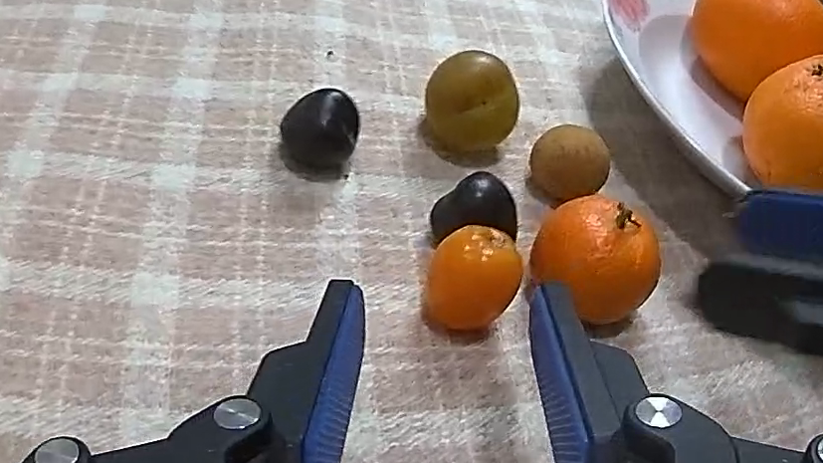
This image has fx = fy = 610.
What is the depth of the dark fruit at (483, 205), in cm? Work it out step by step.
Physical span ≈ 2.4 cm
Edge pixels: (432, 208), (515, 204)
Apparent span = √((515 − 432)² + (208 − 204)²) = 83 px
Distance from the camera = focal length × physical span / apparent span = 610 × 2.4 / 83 = 17.6 cm
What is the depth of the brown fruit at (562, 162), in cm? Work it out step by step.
Physical span ≈ 2.7 cm
Edge pixels: (529, 162), (610, 162)
Apparent span = 610 − 529 = 81 px
Distance from the camera = focal length × physical span / apparent span = 610 × 2.7 / 81 = 20.3 cm
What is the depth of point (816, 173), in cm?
18.8
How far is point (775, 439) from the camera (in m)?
0.155
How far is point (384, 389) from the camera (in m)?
0.141
